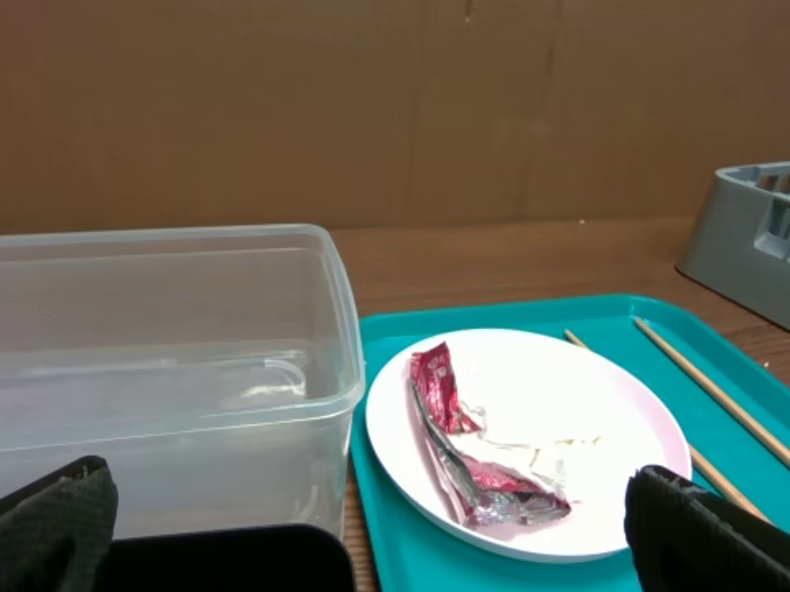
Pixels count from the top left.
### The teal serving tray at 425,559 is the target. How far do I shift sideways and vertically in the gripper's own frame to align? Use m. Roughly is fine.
0.03 m to the right and 0.16 m down

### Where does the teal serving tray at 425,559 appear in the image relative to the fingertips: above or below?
Below

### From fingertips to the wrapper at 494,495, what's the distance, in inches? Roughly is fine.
~7 in

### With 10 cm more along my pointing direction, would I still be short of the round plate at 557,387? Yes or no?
Yes

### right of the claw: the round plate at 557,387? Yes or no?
Yes

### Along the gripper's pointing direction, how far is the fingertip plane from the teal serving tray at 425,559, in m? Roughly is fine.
~0.11 m

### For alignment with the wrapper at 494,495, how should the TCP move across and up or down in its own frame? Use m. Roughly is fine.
0.06 m to the right and 0.13 m down

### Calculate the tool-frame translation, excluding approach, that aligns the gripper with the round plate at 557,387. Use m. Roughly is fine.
0.13 m to the right and 0.15 m down

